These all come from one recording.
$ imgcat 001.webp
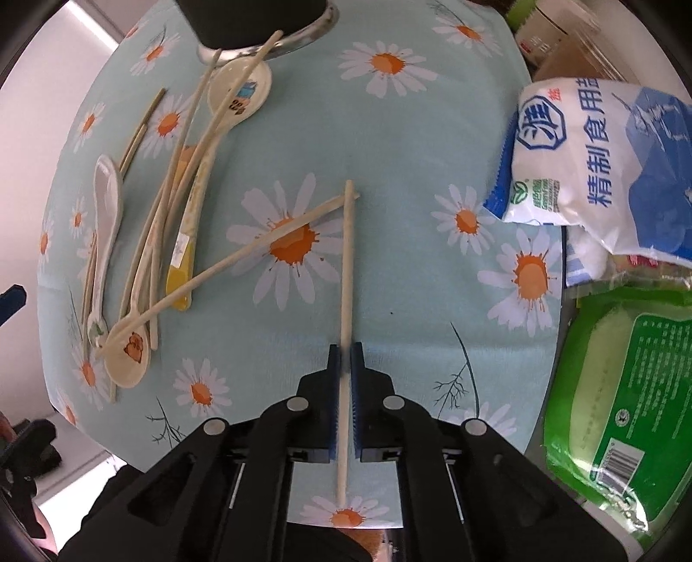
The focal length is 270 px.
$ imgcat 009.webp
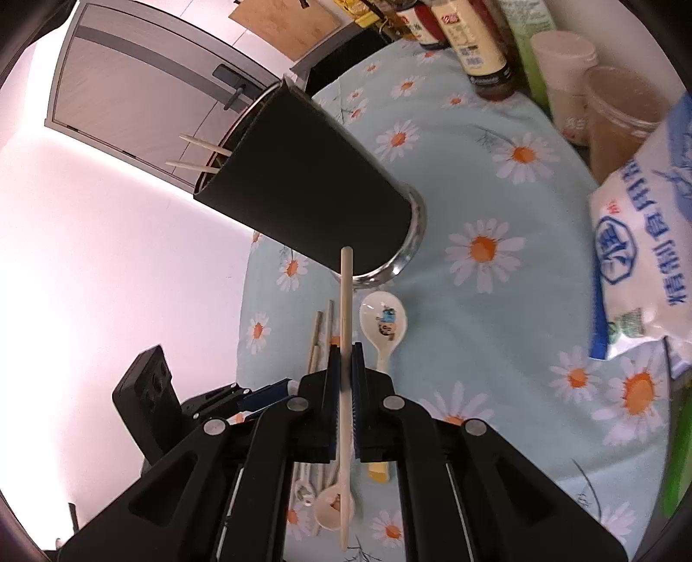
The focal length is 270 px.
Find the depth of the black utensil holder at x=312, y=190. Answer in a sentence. I'd estimate 15.5 cm.
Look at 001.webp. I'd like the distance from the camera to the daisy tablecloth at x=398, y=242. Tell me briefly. Somewhere near 10.6 cm.
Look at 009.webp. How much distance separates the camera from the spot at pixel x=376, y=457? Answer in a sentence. It's 6.7 cm away.
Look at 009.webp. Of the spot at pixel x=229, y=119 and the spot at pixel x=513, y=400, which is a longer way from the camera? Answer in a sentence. The spot at pixel x=229, y=119 lies farther out.
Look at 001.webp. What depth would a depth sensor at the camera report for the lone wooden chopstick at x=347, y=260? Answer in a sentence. That's 10.3 cm.
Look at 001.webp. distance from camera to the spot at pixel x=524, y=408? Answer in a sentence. It's about 10.6 cm away.
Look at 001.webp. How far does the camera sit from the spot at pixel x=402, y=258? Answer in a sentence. It's 10.5 cm away.
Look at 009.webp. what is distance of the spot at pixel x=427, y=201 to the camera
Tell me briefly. 22.9 cm or so.
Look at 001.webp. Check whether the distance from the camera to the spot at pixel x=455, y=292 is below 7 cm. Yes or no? No.
